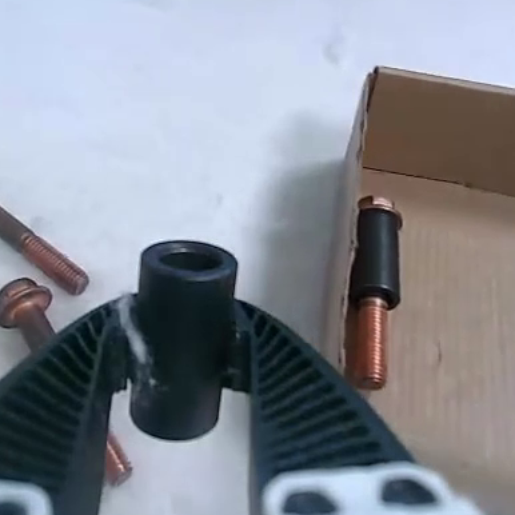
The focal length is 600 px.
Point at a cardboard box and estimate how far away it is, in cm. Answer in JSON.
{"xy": [471, 135], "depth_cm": 26.3}
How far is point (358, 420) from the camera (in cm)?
9.3
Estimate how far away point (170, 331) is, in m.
0.12
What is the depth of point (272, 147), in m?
0.31
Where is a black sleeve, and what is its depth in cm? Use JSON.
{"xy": [186, 283], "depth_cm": 11.5}
